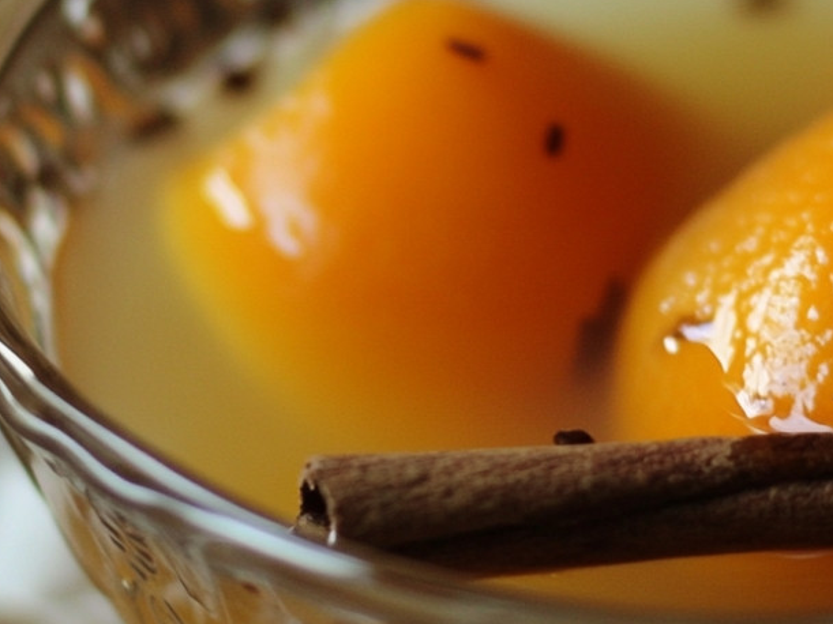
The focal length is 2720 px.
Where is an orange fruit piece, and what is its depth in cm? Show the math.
Location: (432, 226)
Opposite edges: (211, 316), (682, 124)
Size in pixels = sqrt((682 - 211)**2 + (316 - 124)**2) = 509 px
Real size ~ 4.4 cm
Depth = focal length * real size / size in pixels = 2720 * 4.4 / 509 = 23.5 cm
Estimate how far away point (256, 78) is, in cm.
27.4
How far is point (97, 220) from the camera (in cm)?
25.3
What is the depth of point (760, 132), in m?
0.249
